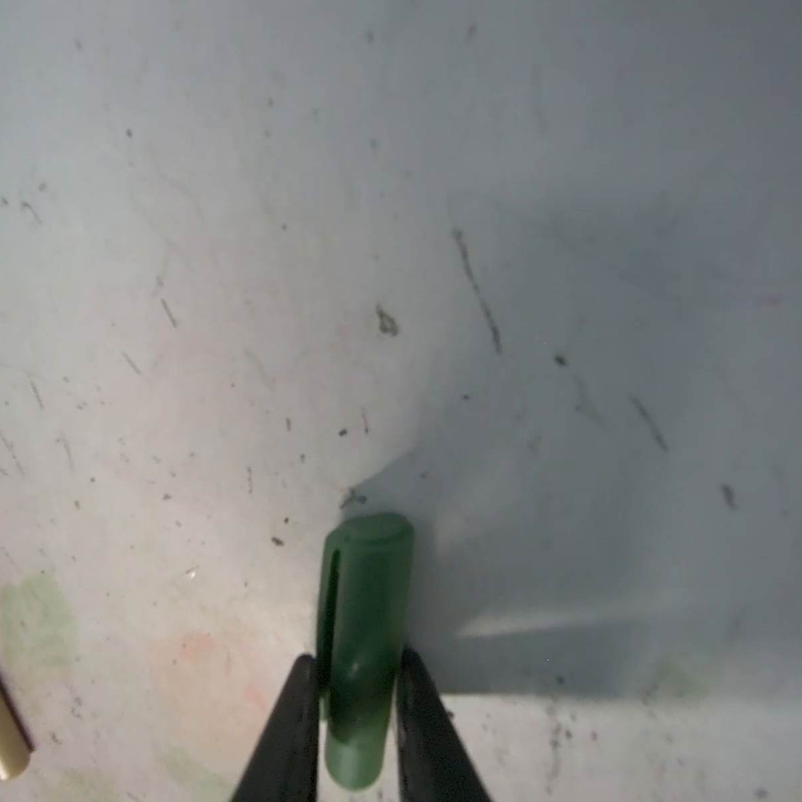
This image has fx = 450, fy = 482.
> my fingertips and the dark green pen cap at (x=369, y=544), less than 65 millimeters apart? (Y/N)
Y
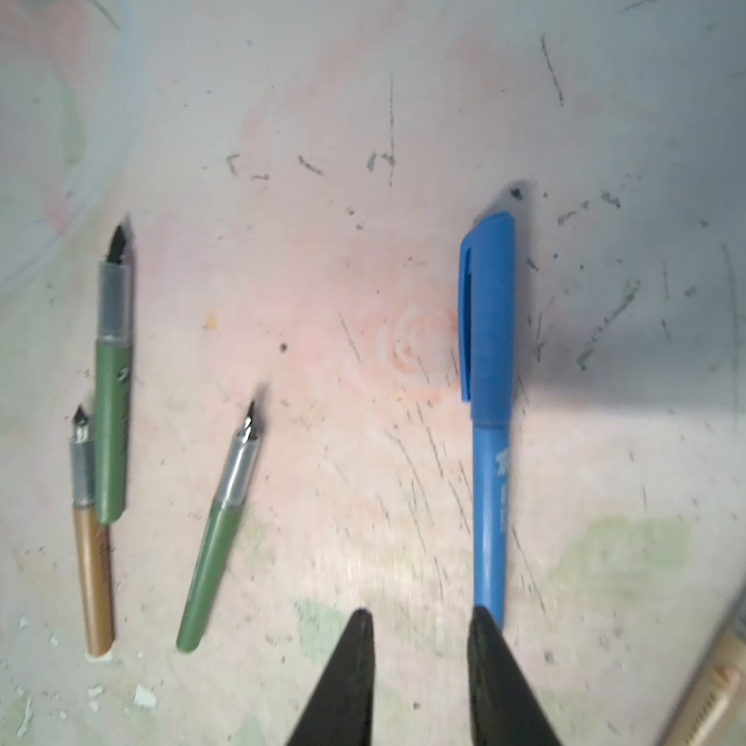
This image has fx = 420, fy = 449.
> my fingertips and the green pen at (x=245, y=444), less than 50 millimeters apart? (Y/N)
N
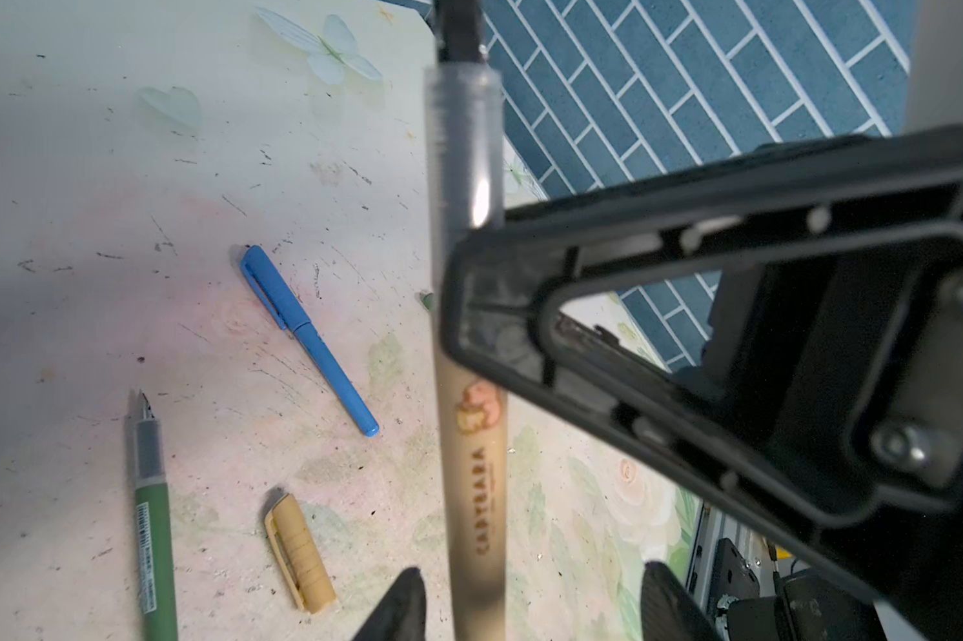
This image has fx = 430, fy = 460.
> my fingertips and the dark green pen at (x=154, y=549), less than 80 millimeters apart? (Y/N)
N
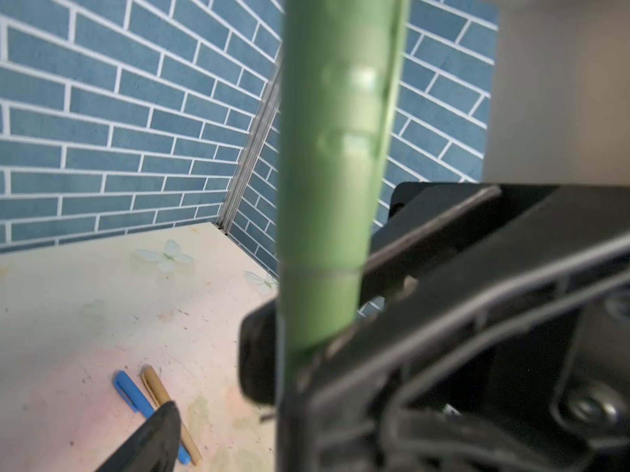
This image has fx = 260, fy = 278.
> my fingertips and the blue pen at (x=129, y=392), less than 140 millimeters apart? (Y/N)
N
